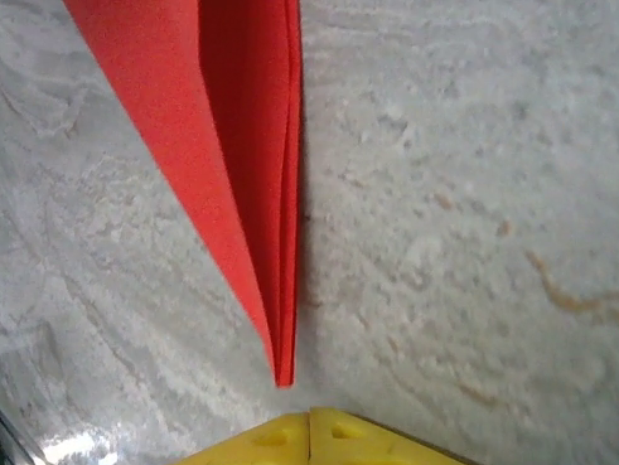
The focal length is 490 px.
Tell me how far into the scene the spot at (x=454, y=121) sits, measured from the camera. Answer in inches. Tell me briefly.
=> I'd say 2.7 inches.
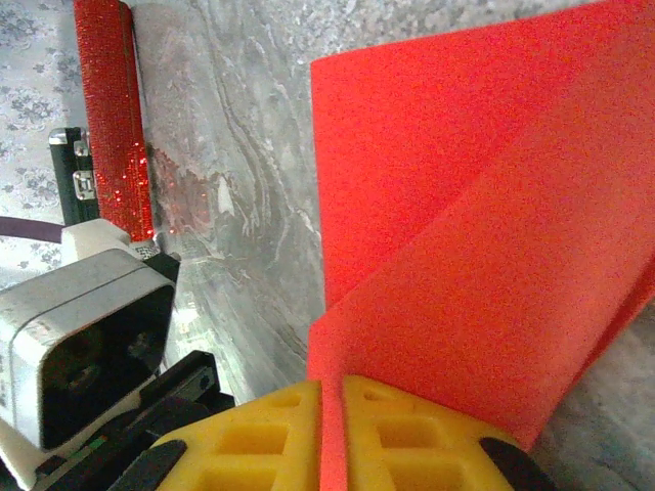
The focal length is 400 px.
Tell me how far into the scene the spot at (x=465, y=18) sits, measured from the camera. Answer in inches. Tell me briefly.
=> I'd say 2.6 inches.
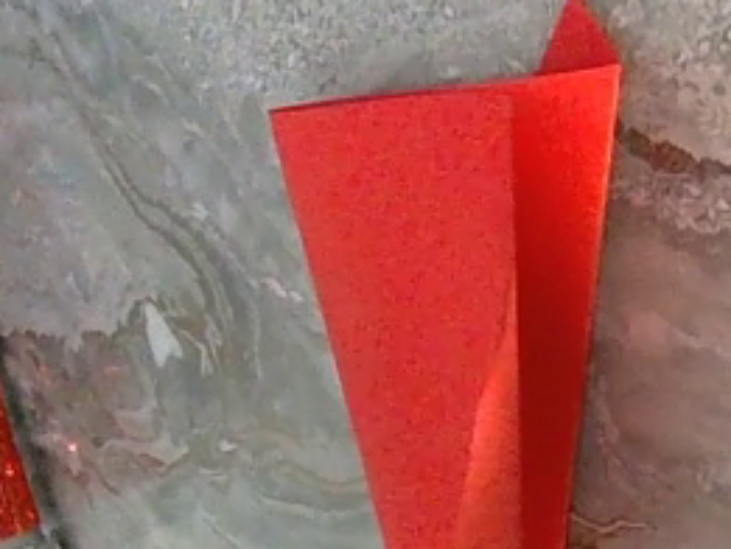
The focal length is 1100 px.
Tell me how far into the scene the spot at (x=662, y=385) sits, measured from the camera. Answer in inches. Tell me briefly.
=> I'd say 5.8 inches.
